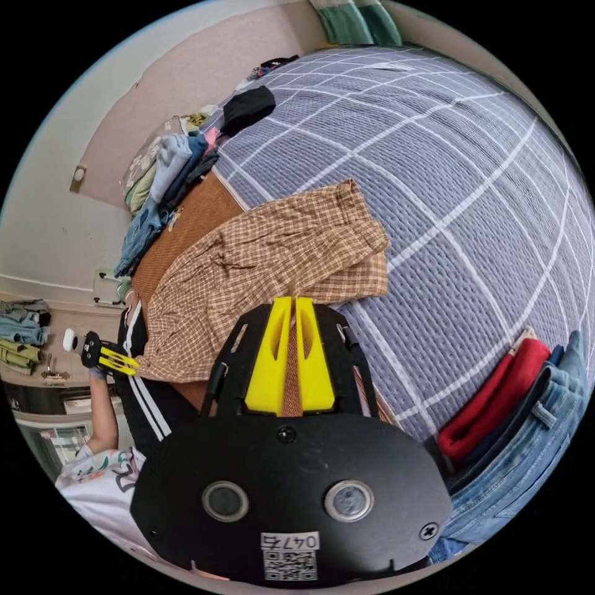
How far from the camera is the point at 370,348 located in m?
0.218

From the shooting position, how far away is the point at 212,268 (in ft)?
0.998

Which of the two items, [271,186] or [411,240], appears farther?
[271,186]

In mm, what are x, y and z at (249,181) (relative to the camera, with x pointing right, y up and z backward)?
(-106, 250, -304)

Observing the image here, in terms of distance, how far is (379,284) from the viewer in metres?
0.199

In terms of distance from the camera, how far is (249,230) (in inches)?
10.89

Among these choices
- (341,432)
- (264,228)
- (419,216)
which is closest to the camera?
(341,432)

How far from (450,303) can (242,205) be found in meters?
0.388

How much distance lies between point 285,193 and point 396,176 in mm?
187

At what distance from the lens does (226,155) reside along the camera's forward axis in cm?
34.9

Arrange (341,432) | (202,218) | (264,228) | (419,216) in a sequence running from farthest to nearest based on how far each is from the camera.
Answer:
(202,218) > (264,228) > (419,216) > (341,432)

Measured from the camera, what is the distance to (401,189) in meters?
0.199

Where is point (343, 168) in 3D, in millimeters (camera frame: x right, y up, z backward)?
(70, 219, -234)

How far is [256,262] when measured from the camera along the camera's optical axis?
27.1cm

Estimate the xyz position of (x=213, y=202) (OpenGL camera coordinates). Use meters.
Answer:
(-0.207, 0.236, -0.346)

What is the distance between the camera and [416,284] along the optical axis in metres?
0.198

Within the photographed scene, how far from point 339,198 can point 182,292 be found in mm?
351

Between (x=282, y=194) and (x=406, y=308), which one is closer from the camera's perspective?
(x=406, y=308)

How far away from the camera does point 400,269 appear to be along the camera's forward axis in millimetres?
206

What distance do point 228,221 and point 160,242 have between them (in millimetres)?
374

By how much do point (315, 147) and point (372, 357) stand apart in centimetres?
37.7

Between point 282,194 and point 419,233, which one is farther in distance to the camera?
point 282,194

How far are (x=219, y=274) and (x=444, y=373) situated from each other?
392 millimetres
